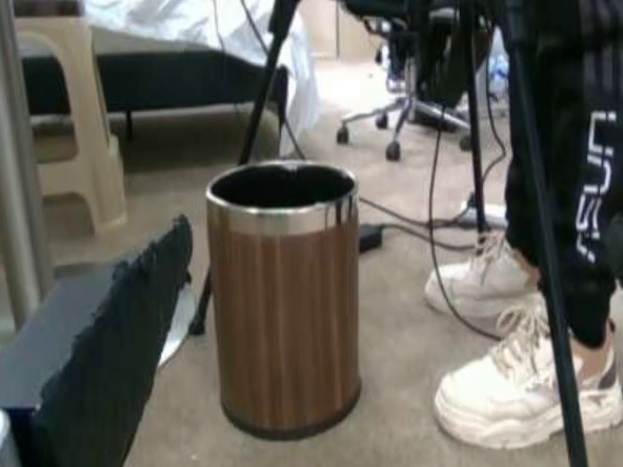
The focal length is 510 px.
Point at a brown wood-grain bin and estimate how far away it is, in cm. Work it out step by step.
Pixel: (284, 298)
Opposite edges: (214, 300), (358, 298)
Apparent size = √((358 - 214)² + (300 - 298)²) = 144 px
Real size ≈ 19.7 cm
Distance = focal length × real size / apparent size = 510 × 19.7 / 144 = 69.8 cm
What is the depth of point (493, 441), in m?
0.668
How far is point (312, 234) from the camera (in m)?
0.642
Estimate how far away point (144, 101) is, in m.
1.776
